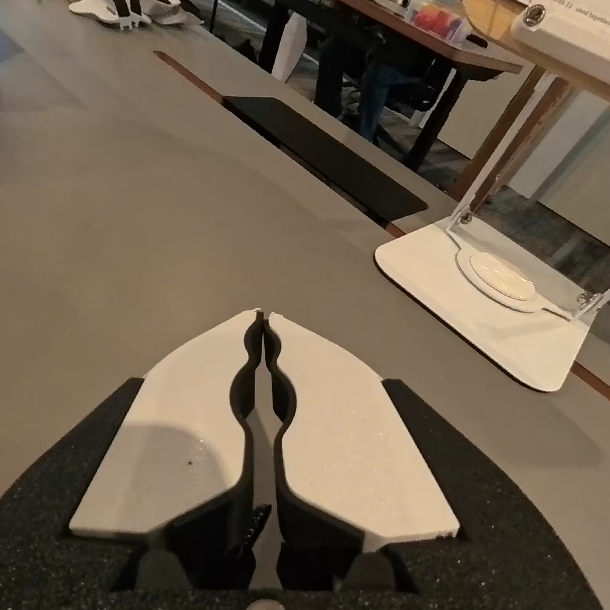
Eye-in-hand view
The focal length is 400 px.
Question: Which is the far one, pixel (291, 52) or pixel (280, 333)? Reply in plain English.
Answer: Pixel (291, 52) is more distant.

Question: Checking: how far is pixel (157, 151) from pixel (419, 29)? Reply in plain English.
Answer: Roughly 148 cm in a straight line.

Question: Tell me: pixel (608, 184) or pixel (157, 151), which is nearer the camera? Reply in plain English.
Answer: Pixel (157, 151) is nearer the lens.

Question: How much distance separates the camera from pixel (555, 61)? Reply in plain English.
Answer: Estimated at 31 cm.

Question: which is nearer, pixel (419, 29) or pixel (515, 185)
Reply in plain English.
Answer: Pixel (419, 29), by the look of it.

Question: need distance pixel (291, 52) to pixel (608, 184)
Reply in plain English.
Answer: Straight line: 239 cm.

